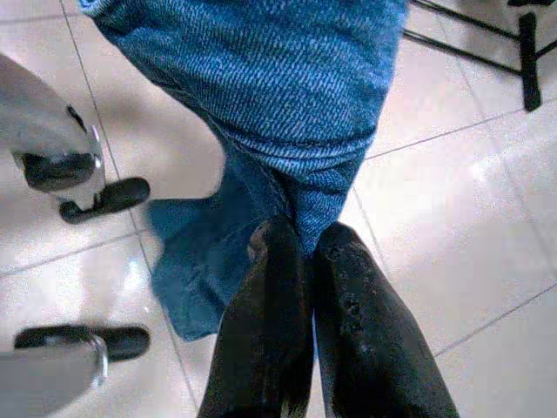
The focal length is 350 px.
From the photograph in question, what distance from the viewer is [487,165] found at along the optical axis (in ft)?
3.396

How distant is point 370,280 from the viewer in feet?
0.220

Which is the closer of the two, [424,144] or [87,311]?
[87,311]

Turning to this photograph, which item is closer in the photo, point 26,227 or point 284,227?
point 284,227

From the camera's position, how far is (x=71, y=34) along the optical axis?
0.840 m

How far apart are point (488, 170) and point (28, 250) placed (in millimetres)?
1180

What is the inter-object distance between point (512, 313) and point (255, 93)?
114.0cm

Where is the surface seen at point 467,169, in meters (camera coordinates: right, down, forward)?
(0.549, -0.101, 1.016)

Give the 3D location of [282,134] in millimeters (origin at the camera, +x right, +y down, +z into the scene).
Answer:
(1, -16, 79)

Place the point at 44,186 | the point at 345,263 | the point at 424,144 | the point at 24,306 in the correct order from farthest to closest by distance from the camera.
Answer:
the point at 424,144 > the point at 24,306 > the point at 44,186 > the point at 345,263

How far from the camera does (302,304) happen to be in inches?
2.57

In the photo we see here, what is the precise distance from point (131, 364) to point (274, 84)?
0.765 m

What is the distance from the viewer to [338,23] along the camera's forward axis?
76 millimetres

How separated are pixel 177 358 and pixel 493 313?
82.1 cm

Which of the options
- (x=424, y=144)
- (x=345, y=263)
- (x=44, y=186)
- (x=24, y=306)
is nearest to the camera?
(x=345, y=263)

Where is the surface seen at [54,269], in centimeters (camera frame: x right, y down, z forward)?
(-45.0, 13.1, 71.5)

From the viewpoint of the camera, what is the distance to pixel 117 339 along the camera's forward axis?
67.5cm

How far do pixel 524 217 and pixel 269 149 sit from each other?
47.11 inches

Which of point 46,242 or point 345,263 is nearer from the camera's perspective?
point 345,263

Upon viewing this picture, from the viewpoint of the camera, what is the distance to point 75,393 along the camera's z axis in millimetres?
422

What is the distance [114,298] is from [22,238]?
22.0cm

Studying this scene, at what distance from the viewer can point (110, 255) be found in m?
0.738

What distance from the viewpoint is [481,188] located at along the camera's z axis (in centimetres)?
101.6
